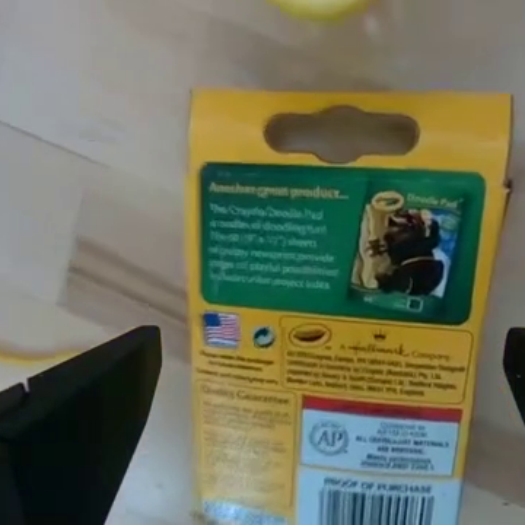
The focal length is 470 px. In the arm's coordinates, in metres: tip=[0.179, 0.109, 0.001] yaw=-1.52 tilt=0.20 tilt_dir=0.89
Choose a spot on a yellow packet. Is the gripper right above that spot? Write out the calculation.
Yellow packet: at (341, 250)
Where the gripper would land: (335, 344)
Offset right in the picture ≈ 0.001 m
Offset up in the picture ≈ 0.022 m
Picture right, in the arm's axes = (cos(yaw), sin(yaw)) = (cos(-1.52), sin(-1.52)) = (0.051, -0.999)
Picture up, in the arm's axes = (-sin(yaw), cos(yaw)) = (0.999, 0.051)
Move = offset right × picture right + offset up × picture up = 0.001 × (0.051, -0.999) + 0.022 × (0.999, 0.051) = (0.022, 0.000) m
Goal = tip + move = (0.179, 0.109) + (0.022, 0.000) = (0.201, 0.109) m
Length of the move = √(0.022² + 0.000²) = 0.022 m
Lined up (within 0.02 m)? 0.022 ≥ 0.02, so no
